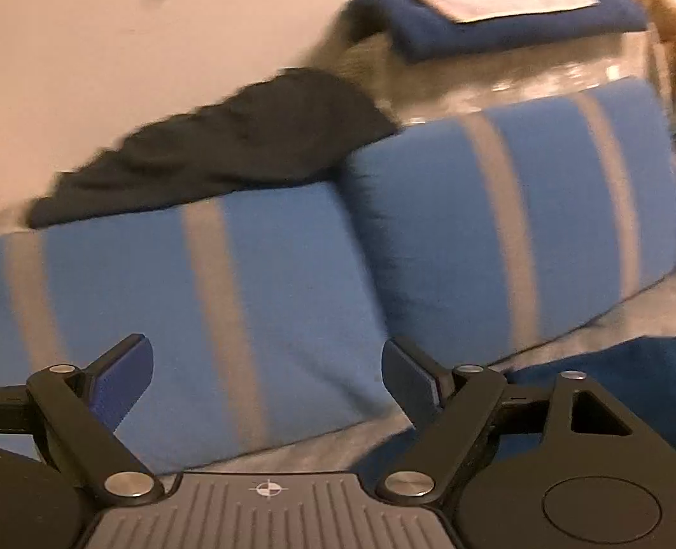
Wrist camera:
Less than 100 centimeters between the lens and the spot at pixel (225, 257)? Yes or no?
yes
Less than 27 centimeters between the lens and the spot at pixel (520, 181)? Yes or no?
no
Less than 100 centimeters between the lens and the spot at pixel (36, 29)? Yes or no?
yes
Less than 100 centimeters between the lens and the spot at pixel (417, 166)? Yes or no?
yes
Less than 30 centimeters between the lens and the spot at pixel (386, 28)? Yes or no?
no
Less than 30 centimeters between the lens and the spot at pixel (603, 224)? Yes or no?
no
